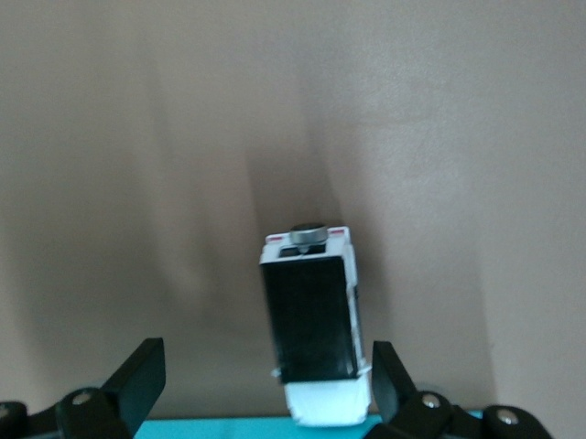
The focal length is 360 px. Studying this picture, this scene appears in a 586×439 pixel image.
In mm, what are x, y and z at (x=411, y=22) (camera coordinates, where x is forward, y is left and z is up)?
(195, -64, 110)

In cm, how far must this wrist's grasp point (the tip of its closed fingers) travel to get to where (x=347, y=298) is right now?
4.6

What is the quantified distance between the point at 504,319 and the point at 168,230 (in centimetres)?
22.2

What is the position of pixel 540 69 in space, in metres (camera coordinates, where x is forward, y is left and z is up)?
(0.192, -0.134, 0.083)

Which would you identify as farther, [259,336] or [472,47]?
[259,336]

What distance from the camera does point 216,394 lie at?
0.828ft

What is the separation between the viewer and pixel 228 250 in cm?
23.1

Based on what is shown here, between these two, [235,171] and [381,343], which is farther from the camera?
[235,171]

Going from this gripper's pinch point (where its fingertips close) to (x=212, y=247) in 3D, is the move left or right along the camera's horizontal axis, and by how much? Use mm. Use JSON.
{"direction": "left", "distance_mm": 43}

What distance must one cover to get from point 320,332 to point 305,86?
13.9 centimetres

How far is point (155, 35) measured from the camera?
0.692 ft

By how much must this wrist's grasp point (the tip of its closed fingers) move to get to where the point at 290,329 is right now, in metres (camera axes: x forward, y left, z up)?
(0.025, -0.008, 0.002)

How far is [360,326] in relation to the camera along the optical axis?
229 mm

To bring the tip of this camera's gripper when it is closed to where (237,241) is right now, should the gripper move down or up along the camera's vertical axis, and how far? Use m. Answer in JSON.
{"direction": "up", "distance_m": 0.046}

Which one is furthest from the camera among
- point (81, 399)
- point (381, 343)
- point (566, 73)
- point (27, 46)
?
point (27, 46)

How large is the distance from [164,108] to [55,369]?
213mm

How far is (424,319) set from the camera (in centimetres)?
22.5

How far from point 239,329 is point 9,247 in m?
0.175

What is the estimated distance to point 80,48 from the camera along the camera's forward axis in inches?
8.57

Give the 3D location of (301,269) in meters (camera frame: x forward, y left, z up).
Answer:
(0.181, -0.003, -0.025)

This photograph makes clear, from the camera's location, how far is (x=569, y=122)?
195 mm

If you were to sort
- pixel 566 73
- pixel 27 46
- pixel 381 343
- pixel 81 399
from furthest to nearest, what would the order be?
pixel 27 46 → pixel 566 73 → pixel 381 343 → pixel 81 399

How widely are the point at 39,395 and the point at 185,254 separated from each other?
17.1 centimetres

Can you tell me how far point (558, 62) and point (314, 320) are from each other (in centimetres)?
19.2

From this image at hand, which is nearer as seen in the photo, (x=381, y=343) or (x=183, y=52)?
(x=381, y=343)

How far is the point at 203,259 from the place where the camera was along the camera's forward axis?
0.769 feet

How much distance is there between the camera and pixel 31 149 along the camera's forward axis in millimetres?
234
